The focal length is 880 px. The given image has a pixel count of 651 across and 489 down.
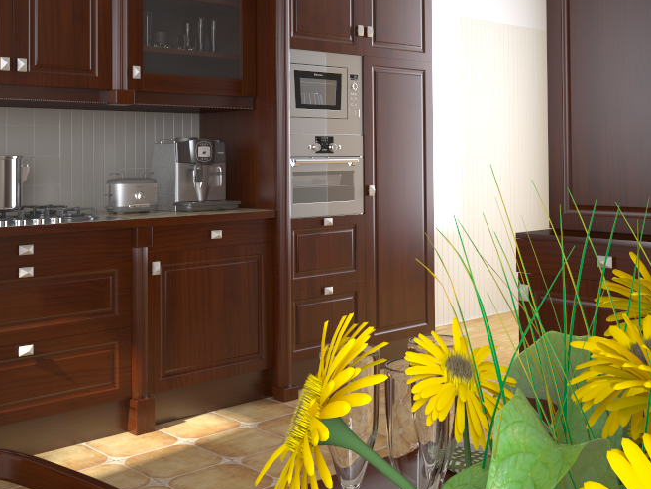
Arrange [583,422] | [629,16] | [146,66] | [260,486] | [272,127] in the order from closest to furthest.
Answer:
[583,422], [629,16], [260,486], [146,66], [272,127]

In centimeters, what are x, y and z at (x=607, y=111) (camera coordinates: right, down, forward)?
(87, -41, 265)

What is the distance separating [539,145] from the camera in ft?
20.1

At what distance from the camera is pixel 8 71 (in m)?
3.14

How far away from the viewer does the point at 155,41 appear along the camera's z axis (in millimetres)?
3525

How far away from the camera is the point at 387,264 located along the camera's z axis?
4340mm

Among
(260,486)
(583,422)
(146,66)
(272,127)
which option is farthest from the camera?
(272,127)

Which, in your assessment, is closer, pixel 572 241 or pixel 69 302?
pixel 572 241

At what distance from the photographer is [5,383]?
3.12m

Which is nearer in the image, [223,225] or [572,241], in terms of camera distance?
[572,241]

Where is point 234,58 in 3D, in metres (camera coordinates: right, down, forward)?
(-0.40, -0.81, 3.79)

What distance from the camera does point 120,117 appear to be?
13.0 feet

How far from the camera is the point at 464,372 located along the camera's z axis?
0.42 meters

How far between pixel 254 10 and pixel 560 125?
1641mm

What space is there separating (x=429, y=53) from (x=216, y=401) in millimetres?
2030

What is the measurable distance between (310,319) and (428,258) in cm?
83

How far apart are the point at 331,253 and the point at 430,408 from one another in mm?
3685

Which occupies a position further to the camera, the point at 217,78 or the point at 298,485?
the point at 217,78

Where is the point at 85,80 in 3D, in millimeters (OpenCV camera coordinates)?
(-918, -625, 3338)

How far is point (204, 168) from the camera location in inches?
151

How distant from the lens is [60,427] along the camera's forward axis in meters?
3.29

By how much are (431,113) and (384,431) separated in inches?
69.8

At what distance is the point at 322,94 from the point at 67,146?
3.75 ft
